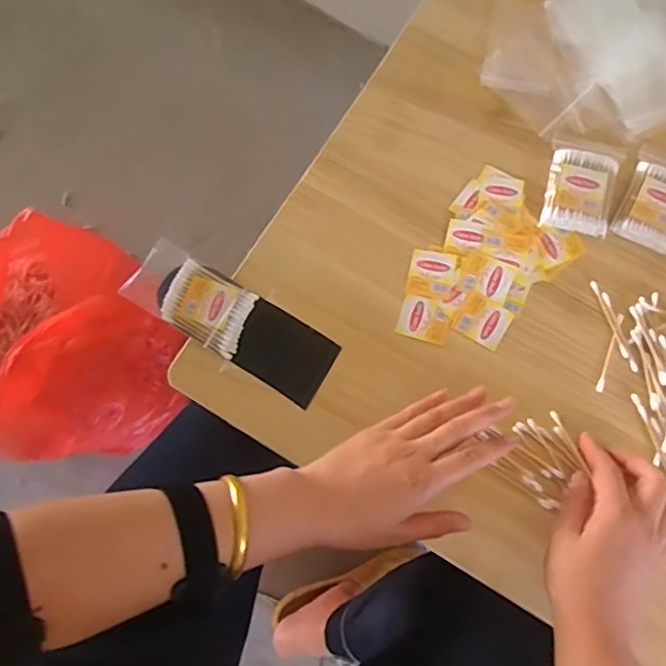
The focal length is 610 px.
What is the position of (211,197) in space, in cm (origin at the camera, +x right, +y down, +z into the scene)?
(-26.0, -29.0, 130.8)

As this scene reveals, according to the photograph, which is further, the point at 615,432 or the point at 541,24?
the point at 541,24

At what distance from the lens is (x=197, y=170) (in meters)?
1.288

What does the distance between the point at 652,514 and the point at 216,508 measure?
0.302 metres

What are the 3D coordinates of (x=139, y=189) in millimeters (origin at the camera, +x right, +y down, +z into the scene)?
(-389, -287, 1231)

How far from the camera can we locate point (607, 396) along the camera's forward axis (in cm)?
50.8

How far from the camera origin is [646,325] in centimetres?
51.9

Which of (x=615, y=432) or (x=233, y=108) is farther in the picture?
(x=233, y=108)

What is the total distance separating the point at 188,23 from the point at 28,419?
822 mm

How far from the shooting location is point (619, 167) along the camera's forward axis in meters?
0.553

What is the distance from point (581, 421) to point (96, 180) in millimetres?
1003

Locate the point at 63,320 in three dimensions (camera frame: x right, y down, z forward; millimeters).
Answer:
(-303, -14, 690)

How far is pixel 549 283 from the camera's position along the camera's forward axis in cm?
54.0

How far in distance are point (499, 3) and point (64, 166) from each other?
83.7 cm

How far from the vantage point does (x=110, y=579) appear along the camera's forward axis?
33.3cm

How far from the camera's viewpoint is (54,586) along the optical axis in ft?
1.027

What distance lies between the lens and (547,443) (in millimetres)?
497

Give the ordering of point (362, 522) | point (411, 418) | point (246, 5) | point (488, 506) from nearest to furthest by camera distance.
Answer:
1. point (362, 522)
2. point (411, 418)
3. point (488, 506)
4. point (246, 5)

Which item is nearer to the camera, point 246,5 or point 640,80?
point 640,80

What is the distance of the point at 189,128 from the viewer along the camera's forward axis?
126.2 cm

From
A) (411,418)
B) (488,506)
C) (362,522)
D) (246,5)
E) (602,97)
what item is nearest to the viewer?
(362,522)

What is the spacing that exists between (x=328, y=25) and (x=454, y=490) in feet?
3.547

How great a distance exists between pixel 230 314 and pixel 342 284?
0.515 ft
